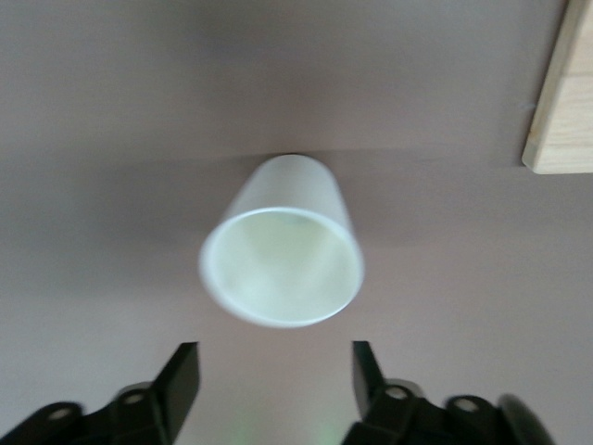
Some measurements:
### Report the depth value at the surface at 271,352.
approximately 0.338 metres

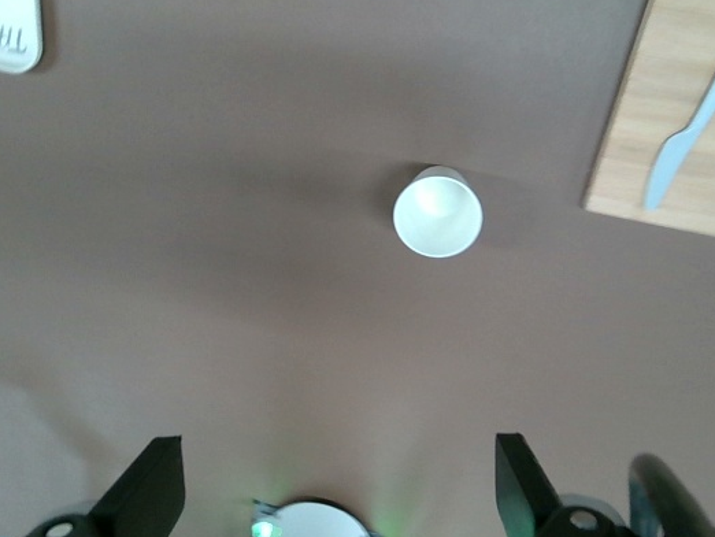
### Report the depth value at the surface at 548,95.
approximately 0.483 metres

